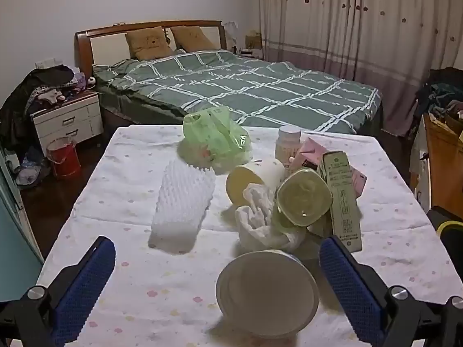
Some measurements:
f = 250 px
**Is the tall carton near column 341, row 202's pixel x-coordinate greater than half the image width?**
Yes

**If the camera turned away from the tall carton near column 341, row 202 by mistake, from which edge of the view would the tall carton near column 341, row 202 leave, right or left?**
Right

